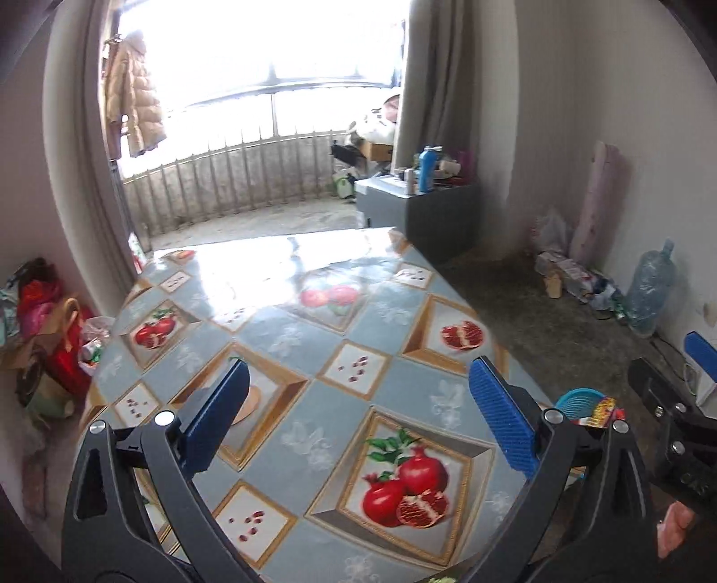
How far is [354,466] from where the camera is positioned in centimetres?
21.4

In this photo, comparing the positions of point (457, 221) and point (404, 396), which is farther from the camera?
point (457, 221)

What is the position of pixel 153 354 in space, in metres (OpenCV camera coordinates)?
(-0.311, 0.103, 0.316)

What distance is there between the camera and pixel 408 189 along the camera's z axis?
1063mm

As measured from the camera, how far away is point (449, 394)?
0.273 m

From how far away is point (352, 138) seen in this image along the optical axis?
1703mm

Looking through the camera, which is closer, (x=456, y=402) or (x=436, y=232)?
(x=456, y=402)

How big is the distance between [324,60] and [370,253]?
2316mm

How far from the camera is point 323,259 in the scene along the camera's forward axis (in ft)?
1.692

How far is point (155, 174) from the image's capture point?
1729mm

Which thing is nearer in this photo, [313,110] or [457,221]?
[457,221]

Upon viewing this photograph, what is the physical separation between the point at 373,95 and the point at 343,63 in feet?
1.424

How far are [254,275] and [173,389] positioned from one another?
0.260m

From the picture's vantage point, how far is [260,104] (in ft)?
5.825

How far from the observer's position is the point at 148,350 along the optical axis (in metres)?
0.320

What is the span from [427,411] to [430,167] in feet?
3.376

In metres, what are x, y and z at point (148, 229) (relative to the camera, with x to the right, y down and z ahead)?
(-1.967, -0.514, 1.947)
